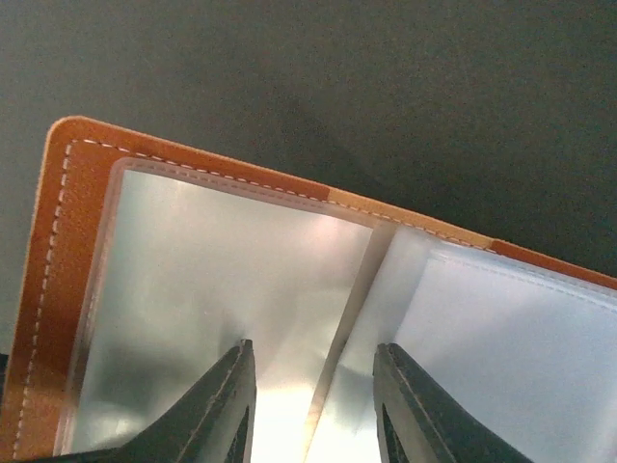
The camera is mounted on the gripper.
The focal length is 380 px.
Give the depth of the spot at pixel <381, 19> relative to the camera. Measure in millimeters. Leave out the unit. 98
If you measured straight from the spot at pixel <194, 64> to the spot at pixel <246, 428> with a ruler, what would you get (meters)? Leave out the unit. 0.104
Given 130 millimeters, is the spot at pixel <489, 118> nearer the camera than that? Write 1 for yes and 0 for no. 1
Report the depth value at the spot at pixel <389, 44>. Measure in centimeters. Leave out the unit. 9.8
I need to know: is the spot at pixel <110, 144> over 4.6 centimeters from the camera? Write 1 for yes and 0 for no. 1
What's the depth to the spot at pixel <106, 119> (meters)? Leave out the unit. 0.129
